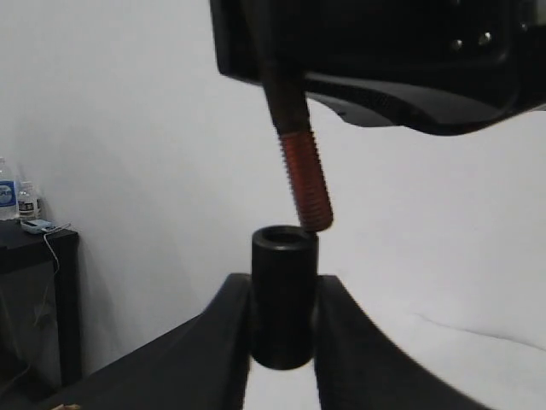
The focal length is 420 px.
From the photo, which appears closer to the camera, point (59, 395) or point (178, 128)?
point (59, 395)

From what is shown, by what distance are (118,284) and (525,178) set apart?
114.5 cm

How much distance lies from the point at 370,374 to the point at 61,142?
1.466 meters

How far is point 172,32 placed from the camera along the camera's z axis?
96.9 cm

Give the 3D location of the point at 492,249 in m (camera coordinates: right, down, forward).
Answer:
(0.333, 0.096, 0.647)

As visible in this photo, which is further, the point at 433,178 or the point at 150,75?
the point at 150,75

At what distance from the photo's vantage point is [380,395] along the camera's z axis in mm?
64

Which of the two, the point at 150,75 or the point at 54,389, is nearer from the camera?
the point at 150,75

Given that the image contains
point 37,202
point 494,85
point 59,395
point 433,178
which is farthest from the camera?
point 37,202

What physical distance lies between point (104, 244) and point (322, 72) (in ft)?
4.425

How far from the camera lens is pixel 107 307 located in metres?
1.378

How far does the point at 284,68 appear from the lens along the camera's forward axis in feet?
0.333

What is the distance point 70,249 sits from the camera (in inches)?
55.57

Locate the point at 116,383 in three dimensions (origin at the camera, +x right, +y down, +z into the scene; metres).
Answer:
(-0.224, 0.280, 0.605)

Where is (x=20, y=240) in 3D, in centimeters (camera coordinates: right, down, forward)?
(-78.9, 16.7, 132.7)

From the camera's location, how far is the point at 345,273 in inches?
32.01

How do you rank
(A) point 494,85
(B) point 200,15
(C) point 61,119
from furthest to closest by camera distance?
(C) point 61,119 → (B) point 200,15 → (A) point 494,85

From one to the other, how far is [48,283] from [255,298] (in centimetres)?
160.6

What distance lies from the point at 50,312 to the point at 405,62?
1716 mm

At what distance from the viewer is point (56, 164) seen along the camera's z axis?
1.400m

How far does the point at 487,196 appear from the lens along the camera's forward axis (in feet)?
2.092

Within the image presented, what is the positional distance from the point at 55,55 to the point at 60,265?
0.665m

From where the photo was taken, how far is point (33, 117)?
142.8cm
